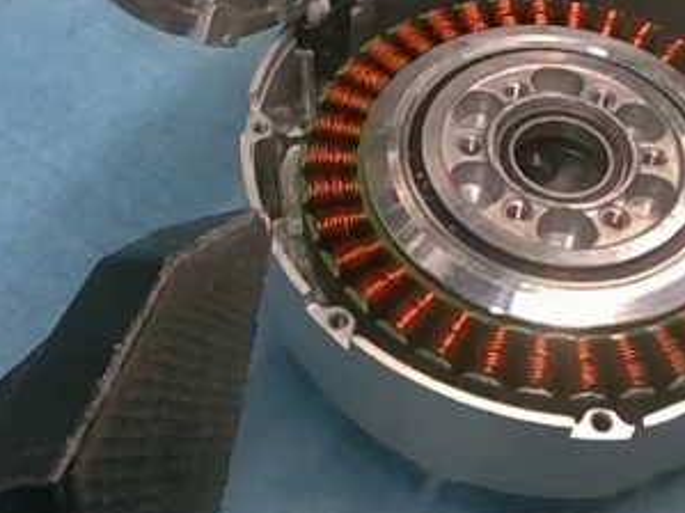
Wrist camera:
Operator: What is the depth value of the surface at x=117, y=452? Tell me briefly.
Robot: 0.069 metres, roughly.
Operator: Find the distance between the motor housing near x=560, y=227 and the surface at x=418, y=466. Tell me briefly.
Robot: My estimate is 0.040 metres.
Operator: With the surface at x=605, y=344 as zero, what's the depth of the surface at x=518, y=24? Tell me briefly.
Robot: Approximately 0.032 metres.
Operator: Check which of the surface at x=548, y=287 and the surface at x=131, y=498 is farther from the camera. Tell me briefly.
Robot: The surface at x=548, y=287 is the farther one.
Operator: How far into the scene is the surface at x=26, y=294, counting from the camera? Tell me briefly.
Robot: The depth is 0.154 metres.
